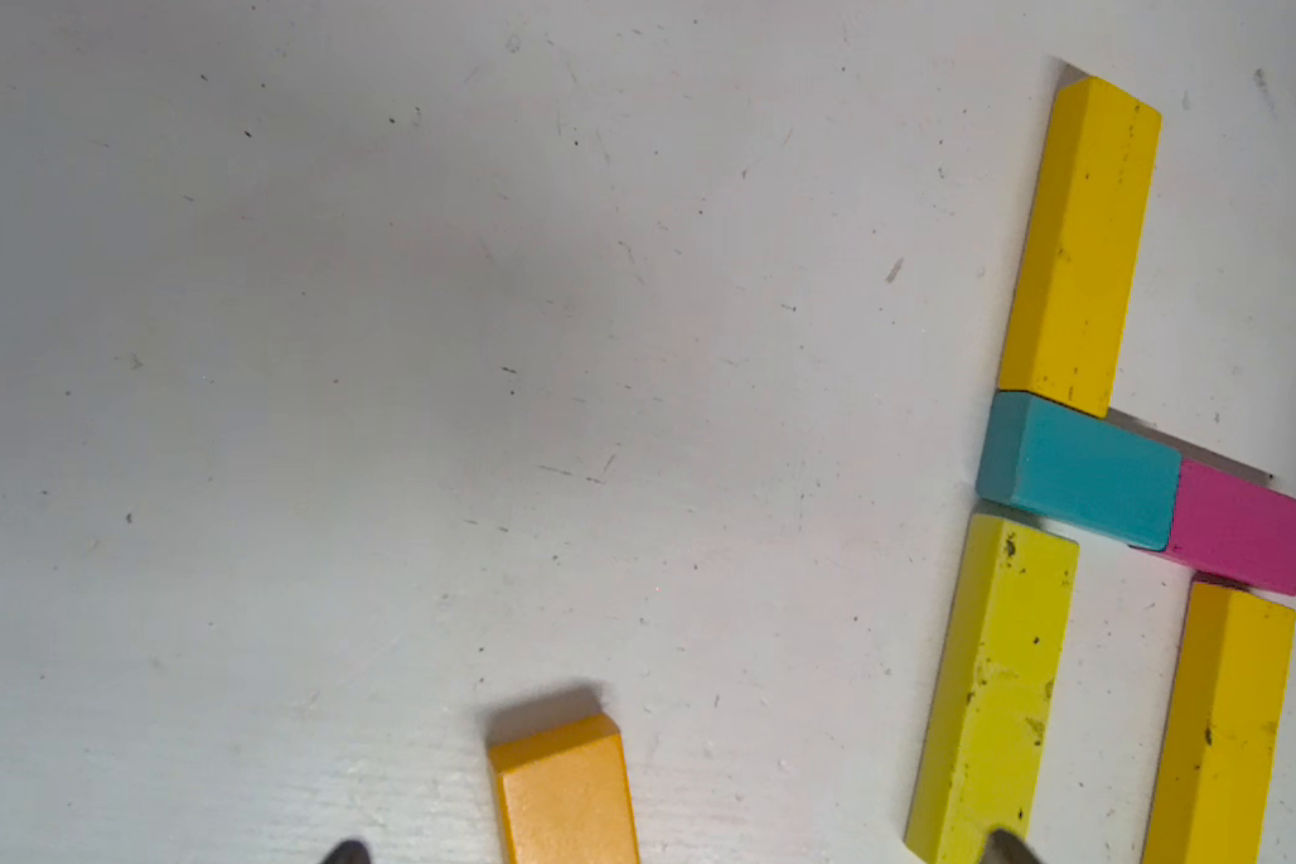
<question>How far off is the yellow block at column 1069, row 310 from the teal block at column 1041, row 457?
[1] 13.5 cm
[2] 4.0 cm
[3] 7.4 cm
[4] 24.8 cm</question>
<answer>2</answer>
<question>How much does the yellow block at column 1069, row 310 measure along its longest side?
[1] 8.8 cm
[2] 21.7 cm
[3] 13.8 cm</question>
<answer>1</answer>
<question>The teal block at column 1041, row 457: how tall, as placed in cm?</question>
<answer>1.5 cm</answer>
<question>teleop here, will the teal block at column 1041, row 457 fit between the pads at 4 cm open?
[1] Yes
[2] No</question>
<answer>1</answer>
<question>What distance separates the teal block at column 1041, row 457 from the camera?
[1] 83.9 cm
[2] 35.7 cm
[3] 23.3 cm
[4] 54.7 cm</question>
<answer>3</answer>
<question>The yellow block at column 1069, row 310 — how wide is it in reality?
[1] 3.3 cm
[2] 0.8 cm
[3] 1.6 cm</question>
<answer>1</answer>
